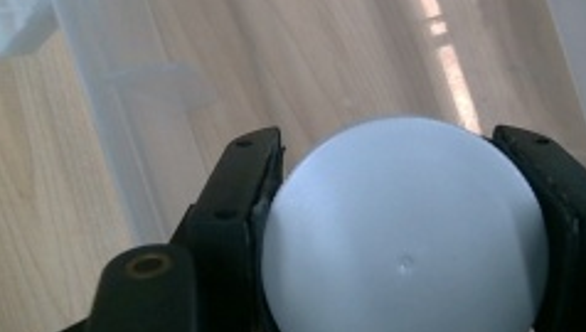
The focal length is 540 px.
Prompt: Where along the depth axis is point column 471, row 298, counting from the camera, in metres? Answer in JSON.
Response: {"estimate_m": 0.076}

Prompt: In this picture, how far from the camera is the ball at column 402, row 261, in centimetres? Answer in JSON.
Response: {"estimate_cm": 7.7}

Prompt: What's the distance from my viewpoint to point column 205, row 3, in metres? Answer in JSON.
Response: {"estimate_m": 0.231}

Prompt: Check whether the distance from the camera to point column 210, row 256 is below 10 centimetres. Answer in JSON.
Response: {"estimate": true}

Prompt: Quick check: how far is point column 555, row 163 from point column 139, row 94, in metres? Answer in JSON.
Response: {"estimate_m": 0.185}

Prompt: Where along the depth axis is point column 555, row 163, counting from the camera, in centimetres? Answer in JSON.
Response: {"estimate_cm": 8.4}

